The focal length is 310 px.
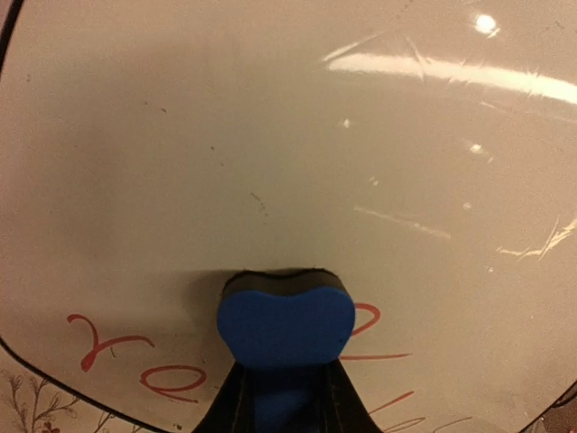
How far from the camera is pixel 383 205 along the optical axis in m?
0.087

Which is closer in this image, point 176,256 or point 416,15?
point 416,15

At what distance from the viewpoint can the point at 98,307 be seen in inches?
3.82

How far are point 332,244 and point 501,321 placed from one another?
0.095m

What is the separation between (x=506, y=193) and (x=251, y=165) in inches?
3.36

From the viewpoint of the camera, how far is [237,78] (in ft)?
0.238

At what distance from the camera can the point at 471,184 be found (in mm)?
85

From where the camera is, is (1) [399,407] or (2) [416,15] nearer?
(2) [416,15]

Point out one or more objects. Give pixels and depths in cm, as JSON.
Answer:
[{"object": "eraser", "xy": [284, 325], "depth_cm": 7.9}, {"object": "writing", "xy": [93, 354], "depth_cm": 10.7}, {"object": "board", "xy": [270, 135], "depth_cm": 7.8}]

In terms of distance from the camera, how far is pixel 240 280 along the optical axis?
8.9cm

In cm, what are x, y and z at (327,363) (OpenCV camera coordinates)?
(1.2, 4.4, 8.2)

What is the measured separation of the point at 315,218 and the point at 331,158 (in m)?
0.018

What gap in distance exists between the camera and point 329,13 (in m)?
0.067

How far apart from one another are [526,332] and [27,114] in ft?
0.755

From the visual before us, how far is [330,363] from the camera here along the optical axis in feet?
0.270

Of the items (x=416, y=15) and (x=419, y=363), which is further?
(x=419, y=363)

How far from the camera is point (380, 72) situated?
2.87 inches

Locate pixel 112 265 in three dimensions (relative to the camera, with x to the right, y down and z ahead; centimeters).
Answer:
(-5.8, 1.8, 9.1)
